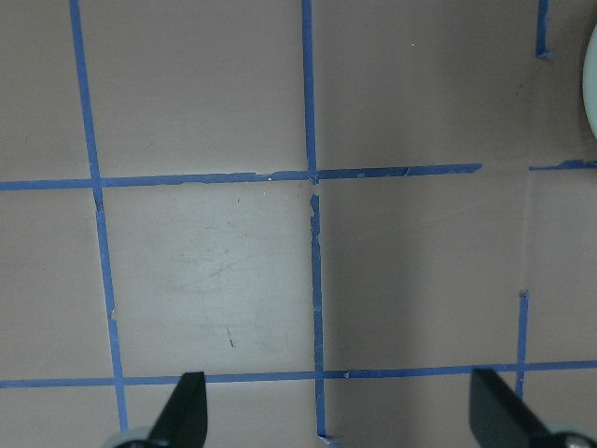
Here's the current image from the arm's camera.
> What's the range from the camera to the spot at column 167, row 300 in m? Round it.
0.50m.
> What's the range from the camera to the spot at column 125, row 70 in m? Round it.
0.45m.
> What's the range from the camera to the spot at column 493, row 358 in m? Round it.
0.51m.
